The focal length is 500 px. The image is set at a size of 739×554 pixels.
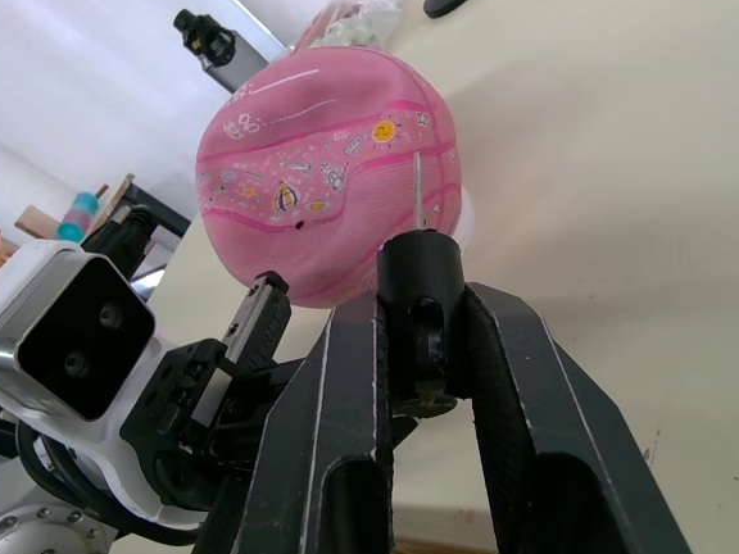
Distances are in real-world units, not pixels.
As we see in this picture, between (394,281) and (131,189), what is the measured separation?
4.862 ft

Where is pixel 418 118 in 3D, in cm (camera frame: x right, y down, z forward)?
(2.5, -7.9, 24.8)

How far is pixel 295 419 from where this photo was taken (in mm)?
65

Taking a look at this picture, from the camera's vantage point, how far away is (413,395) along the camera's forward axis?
0.089 meters

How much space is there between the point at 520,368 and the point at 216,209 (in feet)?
0.910

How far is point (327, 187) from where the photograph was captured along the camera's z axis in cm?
29.4

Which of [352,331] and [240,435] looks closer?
[352,331]

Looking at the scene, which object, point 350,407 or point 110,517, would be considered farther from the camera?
point 110,517

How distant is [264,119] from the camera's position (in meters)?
0.295

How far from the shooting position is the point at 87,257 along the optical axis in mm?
151

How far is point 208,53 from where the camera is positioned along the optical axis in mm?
773

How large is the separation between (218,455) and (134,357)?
42mm

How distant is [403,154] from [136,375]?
0.513ft

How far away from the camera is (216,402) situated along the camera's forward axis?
0.535ft

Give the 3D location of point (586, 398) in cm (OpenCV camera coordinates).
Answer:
(2.9, 1.6, 6.5)

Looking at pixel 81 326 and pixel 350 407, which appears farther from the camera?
pixel 81 326

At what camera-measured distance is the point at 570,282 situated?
242 mm

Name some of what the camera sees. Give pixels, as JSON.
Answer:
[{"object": "needle", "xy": [418, 195]}]
